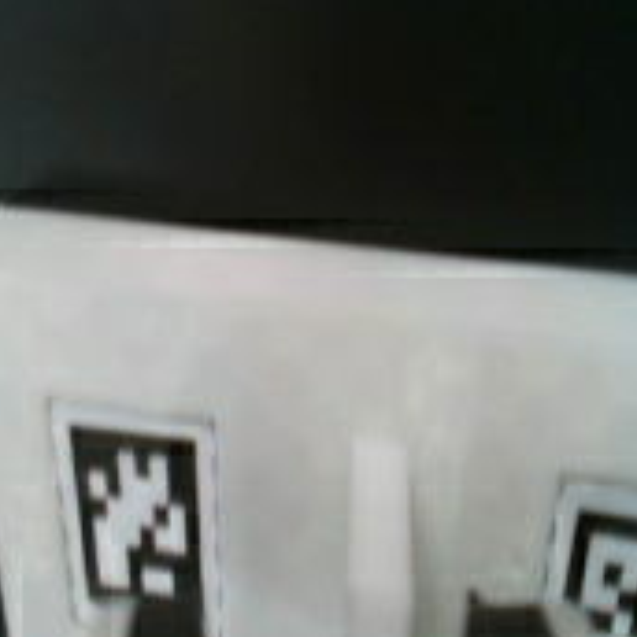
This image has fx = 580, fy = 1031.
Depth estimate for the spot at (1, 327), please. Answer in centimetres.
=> 8.4 cm
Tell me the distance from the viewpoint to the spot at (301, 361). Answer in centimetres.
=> 8.2 cm
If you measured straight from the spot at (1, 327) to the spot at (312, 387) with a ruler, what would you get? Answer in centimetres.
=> 4.6 cm
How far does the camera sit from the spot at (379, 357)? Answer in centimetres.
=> 8.1 cm
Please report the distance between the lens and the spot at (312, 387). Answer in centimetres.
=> 8.2 cm
